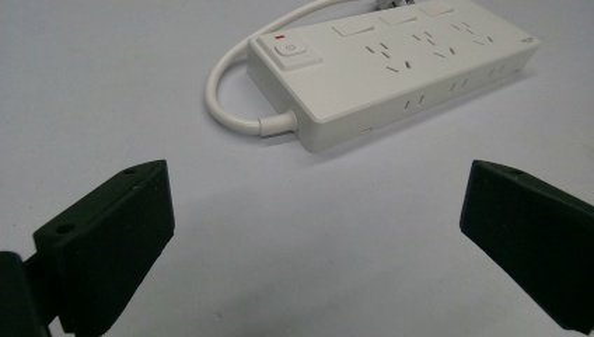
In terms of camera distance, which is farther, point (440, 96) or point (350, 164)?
point (440, 96)

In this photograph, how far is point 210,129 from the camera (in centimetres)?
17.8

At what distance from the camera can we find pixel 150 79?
0.199 metres

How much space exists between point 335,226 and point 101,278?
106mm

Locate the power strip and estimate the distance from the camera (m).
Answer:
(391, 69), 0.192 m

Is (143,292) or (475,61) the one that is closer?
(143,292)

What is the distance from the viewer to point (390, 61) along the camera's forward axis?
0.645 feet

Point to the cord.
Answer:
(213, 90)

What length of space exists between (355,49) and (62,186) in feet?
0.603

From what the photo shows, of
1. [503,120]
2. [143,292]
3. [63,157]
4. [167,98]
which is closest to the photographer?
[143,292]

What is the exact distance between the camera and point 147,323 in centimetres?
11.6

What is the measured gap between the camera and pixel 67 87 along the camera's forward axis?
0.613 feet

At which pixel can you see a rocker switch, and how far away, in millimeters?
(289, 49), 188 millimeters

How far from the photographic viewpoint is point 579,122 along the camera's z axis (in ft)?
0.714

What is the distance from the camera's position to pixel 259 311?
12.3 cm

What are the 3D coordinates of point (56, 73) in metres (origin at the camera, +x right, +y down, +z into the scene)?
(-0.154, -0.061, 0.193)

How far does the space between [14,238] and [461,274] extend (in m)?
0.200

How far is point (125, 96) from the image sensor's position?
0.615ft

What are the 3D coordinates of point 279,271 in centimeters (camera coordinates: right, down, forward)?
(-0.7, 4.5, 13.3)

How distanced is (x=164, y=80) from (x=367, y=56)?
0.440ft
